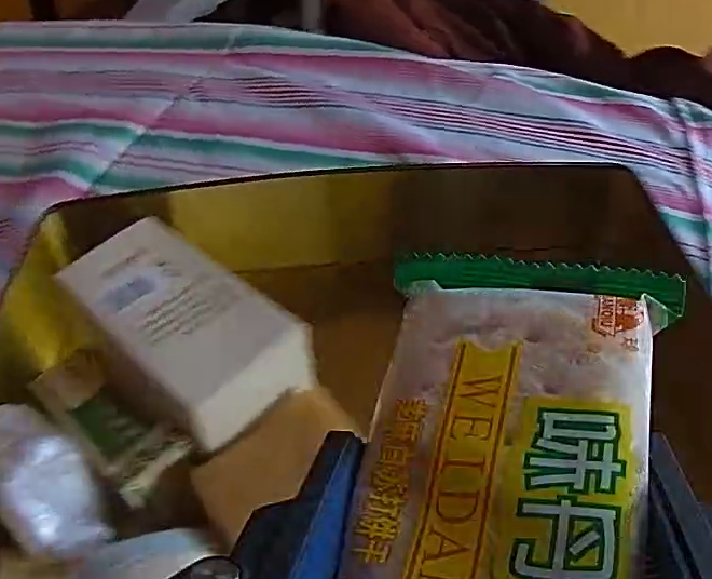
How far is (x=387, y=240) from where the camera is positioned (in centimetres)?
30.9

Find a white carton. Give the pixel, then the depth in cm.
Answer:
(195, 317), 23.0 cm

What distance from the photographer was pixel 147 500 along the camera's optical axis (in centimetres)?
21.0

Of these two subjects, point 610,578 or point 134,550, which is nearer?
point 610,578

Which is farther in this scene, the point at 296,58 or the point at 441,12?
the point at 441,12

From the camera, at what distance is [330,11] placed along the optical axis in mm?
534

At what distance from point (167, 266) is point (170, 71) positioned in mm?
284

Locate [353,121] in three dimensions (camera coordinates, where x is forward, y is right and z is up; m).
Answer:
(0.407, -0.004, 0.104)

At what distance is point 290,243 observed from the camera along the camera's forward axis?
30.8 cm

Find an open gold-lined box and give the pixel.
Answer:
(584, 209)

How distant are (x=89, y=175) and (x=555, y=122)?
296mm

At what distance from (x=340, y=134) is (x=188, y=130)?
0.10m

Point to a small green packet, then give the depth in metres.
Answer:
[107, 425], 0.222 metres

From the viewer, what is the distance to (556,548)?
88 millimetres

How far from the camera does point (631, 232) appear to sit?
0.917 ft

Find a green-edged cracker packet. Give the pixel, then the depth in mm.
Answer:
(496, 554), 90 mm

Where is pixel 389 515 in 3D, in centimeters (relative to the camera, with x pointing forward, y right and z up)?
(10.0, 0.4, -3.5)

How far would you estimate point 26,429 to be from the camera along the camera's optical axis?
0.21m

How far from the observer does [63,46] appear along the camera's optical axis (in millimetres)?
534

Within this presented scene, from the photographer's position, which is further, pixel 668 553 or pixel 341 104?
pixel 341 104

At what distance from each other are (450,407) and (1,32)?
667 millimetres
